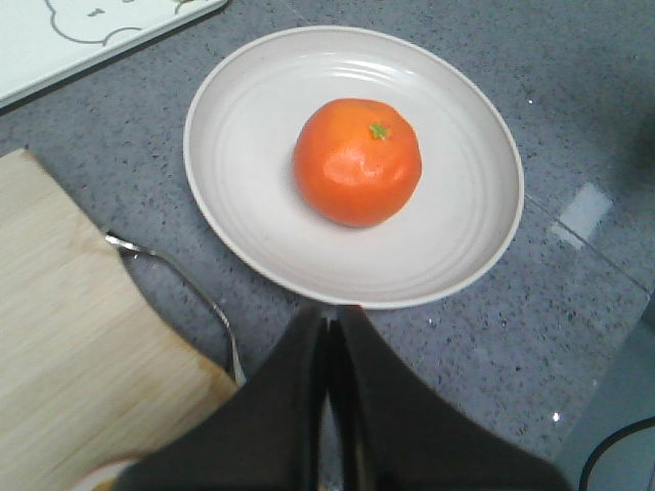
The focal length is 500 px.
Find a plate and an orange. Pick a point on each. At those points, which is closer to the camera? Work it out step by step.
Plate: pixel (251, 107), depth ≈ 31.9 cm
Orange: pixel (355, 152), depth ≈ 25.2 cm
Compare the depths: 25.2 < 31.9
Answer: orange
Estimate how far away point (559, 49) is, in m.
0.41
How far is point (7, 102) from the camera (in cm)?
28.6
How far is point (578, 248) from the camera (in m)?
0.32
